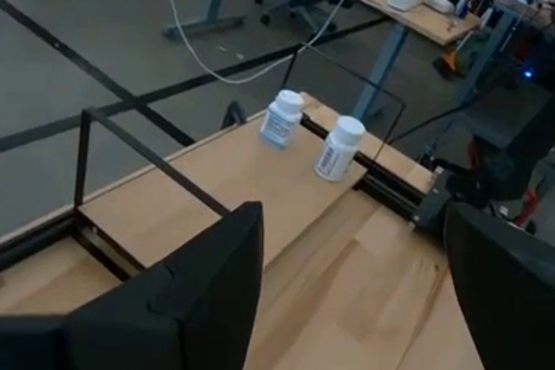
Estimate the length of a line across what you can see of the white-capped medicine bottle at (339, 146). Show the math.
True span ≈ 9.8 cm
Endpoints: (326, 177), (353, 118)
Span in pixels = √((353 - 326)² + (177 - 118)²) = 65 px
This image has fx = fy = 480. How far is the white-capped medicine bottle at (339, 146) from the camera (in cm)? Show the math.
Distance from the camera = focal length × true span / span in pixels = 480 × 9.8 / 65 = 72.4 cm
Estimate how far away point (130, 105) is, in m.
2.232
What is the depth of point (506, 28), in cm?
230.0
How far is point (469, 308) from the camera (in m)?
0.093
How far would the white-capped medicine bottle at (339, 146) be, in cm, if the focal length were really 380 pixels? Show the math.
Distance from the camera = focal length × true span / span in pixels = 380 × 9.8 / 65 = 57.3 cm
